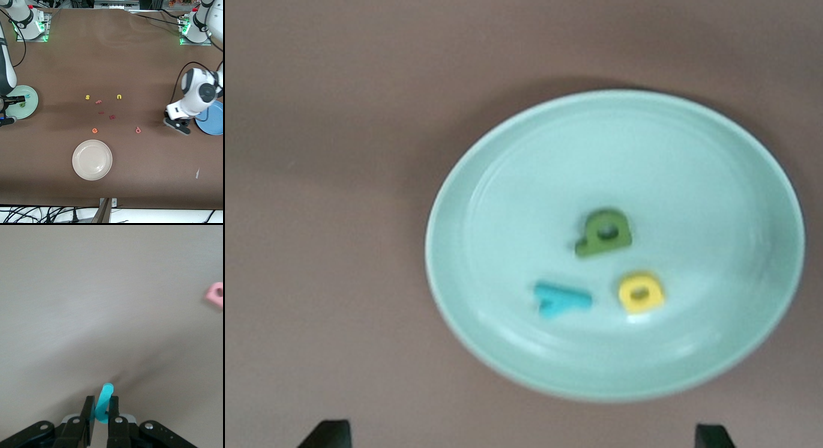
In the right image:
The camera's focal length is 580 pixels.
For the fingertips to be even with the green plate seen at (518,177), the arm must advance 14 cm.
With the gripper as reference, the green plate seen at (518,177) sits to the left.
